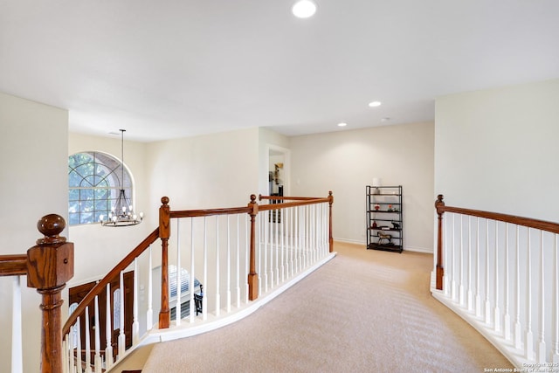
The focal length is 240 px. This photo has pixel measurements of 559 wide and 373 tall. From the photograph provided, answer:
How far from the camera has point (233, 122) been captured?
4.55 m

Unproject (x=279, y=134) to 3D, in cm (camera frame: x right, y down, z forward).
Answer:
(-1, -119, 556)

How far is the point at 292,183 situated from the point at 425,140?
9.61 ft

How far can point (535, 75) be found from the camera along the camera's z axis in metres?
2.60

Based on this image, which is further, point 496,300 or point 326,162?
point 326,162

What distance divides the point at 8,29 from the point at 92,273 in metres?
5.35

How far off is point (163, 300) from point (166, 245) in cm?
48

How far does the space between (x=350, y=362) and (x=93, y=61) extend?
3410 mm

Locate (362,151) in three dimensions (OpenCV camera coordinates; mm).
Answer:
(1779, -745, 5141)

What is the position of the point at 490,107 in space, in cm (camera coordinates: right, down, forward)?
(258, -96, 295)

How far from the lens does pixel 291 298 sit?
2744mm

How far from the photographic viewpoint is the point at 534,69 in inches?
96.9

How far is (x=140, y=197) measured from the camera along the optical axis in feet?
21.5

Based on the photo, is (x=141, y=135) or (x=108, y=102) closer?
(x=108, y=102)

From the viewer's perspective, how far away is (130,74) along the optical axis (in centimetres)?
256

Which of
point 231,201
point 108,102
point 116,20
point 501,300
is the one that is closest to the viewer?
point 116,20

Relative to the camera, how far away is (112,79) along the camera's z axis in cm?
269

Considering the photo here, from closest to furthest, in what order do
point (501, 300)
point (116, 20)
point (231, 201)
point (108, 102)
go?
point (116, 20)
point (501, 300)
point (108, 102)
point (231, 201)

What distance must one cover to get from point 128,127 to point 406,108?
5.09 meters

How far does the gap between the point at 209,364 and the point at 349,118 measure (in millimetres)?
4046

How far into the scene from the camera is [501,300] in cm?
276

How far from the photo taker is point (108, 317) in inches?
79.0

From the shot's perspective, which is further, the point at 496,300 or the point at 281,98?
the point at 281,98
